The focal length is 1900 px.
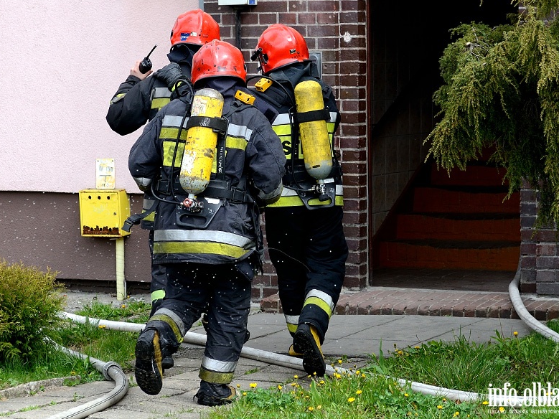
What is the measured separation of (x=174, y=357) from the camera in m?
12.9

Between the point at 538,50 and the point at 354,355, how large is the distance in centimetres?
426

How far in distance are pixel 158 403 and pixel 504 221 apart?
1021 centimetres

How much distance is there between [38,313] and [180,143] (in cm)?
211

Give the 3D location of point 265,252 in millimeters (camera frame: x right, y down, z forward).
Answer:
(-119, 373, 16609)

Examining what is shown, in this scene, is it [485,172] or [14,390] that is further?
[485,172]

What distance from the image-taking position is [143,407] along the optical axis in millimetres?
10344

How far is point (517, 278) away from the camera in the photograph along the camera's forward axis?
15.3m

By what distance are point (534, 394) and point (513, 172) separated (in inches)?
45.4

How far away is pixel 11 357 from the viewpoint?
1174 centimetres

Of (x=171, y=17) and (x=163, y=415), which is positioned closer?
(x=163, y=415)

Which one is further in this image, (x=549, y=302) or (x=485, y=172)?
(x=485, y=172)

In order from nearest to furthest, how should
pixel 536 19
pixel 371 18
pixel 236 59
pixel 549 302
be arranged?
1. pixel 536 19
2. pixel 236 59
3. pixel 549 302
4. pixel 371 18

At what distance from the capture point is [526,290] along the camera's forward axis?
1524 centimetres

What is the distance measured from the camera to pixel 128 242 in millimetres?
17765

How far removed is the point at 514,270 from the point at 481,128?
9336 mm

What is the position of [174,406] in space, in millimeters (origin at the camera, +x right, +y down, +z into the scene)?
(-571, 1073, 10344)

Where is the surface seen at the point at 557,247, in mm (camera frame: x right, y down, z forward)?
(2158, 298, 14720)

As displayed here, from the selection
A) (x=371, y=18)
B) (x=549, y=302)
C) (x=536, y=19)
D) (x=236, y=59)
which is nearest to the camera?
(x=536, y=19)

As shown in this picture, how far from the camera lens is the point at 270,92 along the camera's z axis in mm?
11750

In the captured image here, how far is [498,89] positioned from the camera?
9.13 m

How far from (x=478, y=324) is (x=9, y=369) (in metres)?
4.14

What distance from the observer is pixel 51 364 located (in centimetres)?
1190
